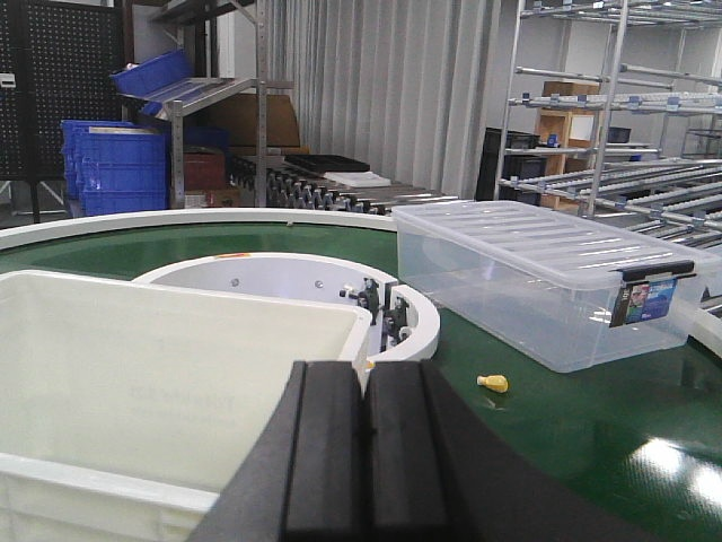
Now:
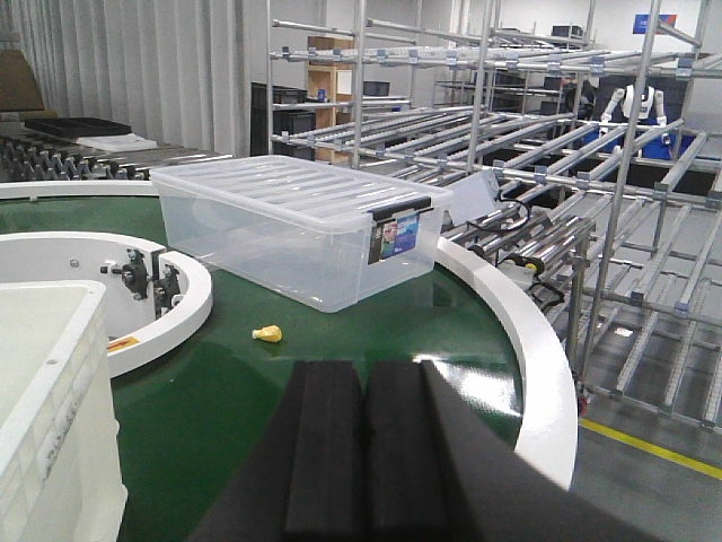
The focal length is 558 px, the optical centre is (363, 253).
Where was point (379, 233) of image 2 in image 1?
[627, 294]
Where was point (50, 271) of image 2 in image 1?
[298, 288]
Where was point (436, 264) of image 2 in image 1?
[689, 338]
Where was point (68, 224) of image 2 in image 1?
[315, 248]
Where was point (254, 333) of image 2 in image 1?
[479, 379]
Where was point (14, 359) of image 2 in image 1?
[287, 366]
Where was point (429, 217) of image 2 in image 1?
[688, 284]
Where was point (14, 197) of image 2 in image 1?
[274, 220]
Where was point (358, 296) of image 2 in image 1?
[593, 359]
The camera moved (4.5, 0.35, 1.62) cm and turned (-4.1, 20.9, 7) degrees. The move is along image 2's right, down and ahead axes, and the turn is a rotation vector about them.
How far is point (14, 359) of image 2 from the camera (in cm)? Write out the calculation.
Match in image 1: (287, 366)
Lens distortion: small
Corrected for the turn = (287, 366) rotated by (4.1, -20.9, -7) degrees = (76, 359)
Parallax in x = 76 − 14 = 62 px
Pixels from centre = 76 − 363 = -287 px
Depth = (focal length × move right − pixels from centre × move ahead) / parallax = (558 × 4.5 − (-287) × 1.62) / 62 = (2511 − (-464.94)) / 62 = 2975.94 / 62 = 48.0 cm
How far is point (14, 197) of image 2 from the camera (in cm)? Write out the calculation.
Match in image 1: (274, 220)
Lens distortion: small
Corrected for the turn = (274, 220) rotated by (4.1, -20.9, -7) degrees = (33, 198)
Parallax in x = 33 − 14 = 19 px
Pixels from centre = 33 − 363 = -330 px
Depth = (focal length × move right − pixels from centre × move ahead) / parallax = (558 × 4.5 − (-330) × 1.62) / 19 = (2511 − (-534.6)) / 19 = 3045.6 / 19 = 160.3 cm
